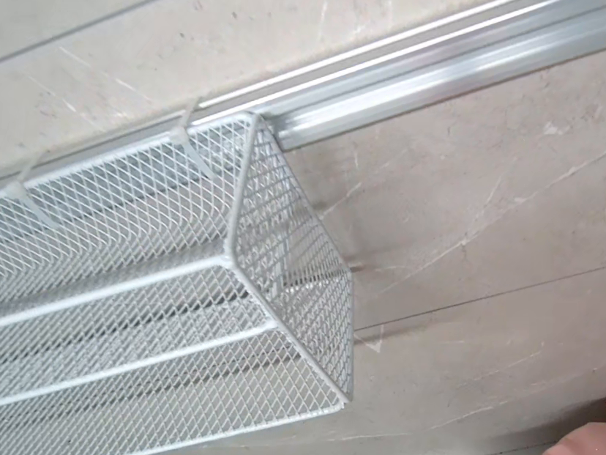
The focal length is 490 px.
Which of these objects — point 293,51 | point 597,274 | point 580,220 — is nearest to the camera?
point 293,51

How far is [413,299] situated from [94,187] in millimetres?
225

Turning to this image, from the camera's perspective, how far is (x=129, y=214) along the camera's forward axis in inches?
13.79

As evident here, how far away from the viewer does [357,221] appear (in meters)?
0.356

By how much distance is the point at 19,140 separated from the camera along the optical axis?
35.9 centimetres

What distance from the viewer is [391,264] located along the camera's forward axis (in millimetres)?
374

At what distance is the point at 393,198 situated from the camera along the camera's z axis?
1.114 feet

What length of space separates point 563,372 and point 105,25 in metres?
0.424

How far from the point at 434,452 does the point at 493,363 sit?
15.6 centimetres

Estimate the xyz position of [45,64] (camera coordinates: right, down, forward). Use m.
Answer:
(-0.131, -0.078, 0.327)

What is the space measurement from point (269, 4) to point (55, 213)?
180mm

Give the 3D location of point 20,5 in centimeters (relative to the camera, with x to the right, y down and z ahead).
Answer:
(-13.3, -9.9, 31.1)

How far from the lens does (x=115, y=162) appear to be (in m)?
0.322

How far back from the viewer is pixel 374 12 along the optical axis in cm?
27.6

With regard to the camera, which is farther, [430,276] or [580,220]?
[430,276]

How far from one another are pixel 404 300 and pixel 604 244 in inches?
6.43

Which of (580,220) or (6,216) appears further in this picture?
(6,216)

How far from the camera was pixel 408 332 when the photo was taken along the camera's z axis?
41.4cm

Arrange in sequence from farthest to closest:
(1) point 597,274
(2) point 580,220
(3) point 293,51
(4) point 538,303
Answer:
(4) point 538,303
(1) point 597,274
(2) point 580,220
(3) point 293,51

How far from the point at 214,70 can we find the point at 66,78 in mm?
81

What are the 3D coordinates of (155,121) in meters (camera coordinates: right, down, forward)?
(-0.079, -0.053, 0.328)

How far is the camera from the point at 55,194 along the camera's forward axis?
34.6cm
